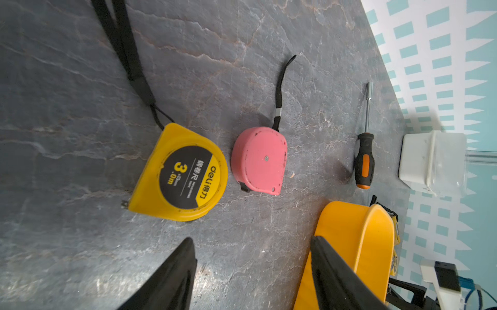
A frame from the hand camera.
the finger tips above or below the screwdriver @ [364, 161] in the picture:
Below
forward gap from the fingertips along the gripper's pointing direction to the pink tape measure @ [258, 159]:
75 mm
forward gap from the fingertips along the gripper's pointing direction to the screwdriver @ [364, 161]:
209 mm
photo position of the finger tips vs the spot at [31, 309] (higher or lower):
Higher
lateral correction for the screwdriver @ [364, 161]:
Right
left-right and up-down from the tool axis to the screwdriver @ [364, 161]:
205 mm to the right; 70 mm down
